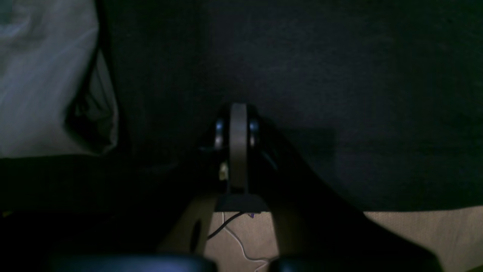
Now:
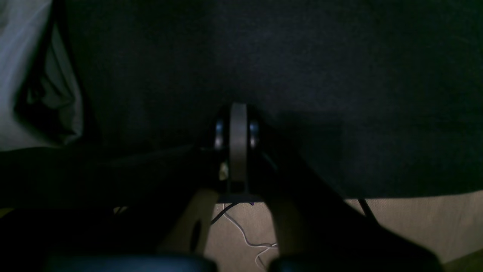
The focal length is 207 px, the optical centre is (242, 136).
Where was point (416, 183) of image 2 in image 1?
[410, 198]
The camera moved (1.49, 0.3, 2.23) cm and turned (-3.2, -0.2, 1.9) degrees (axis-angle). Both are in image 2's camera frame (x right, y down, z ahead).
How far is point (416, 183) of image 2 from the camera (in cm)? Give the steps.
In image 1: (410, 198)
Lens distortion: small
Without the rotation = (410, 198) rotated by (3.2, 0.2, -1.9) degrees = (411, 180)
Shift in x = 411 - 416 = -5 px, too small to triangulate
Depth by eye ≈ 13.0 cm
